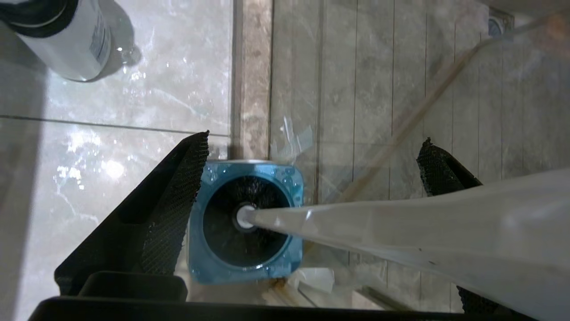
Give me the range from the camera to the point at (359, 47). 47.9cm
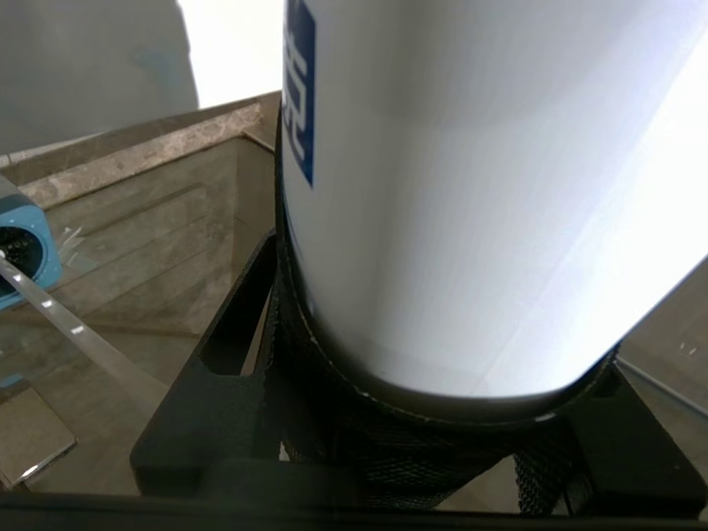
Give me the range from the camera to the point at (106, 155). 60.4cm
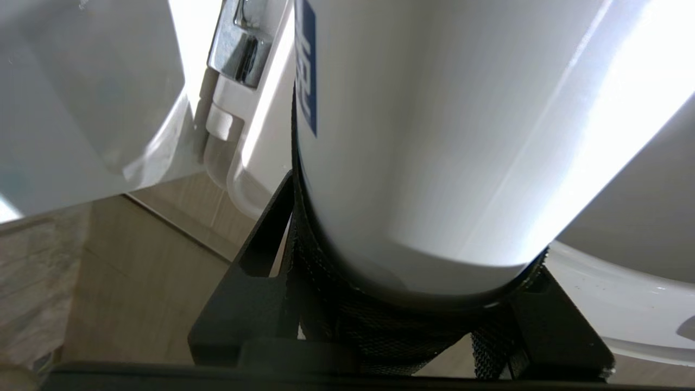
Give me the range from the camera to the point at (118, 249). 71.6cm
